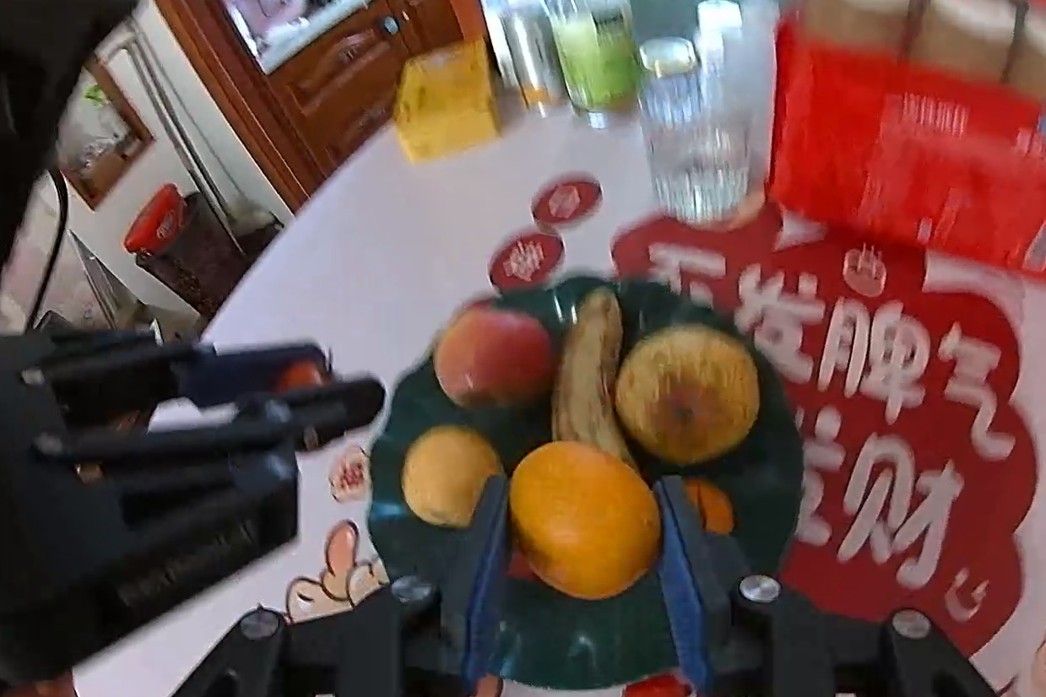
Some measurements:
The round orange citrus fruit located at [582, 515] is roughly 3 cm across.
Comparing how far the dark green plate located at [560, 641] and the round orange citrus fruit located at [582, 515] are from the camera, the farther is the dark green plate.
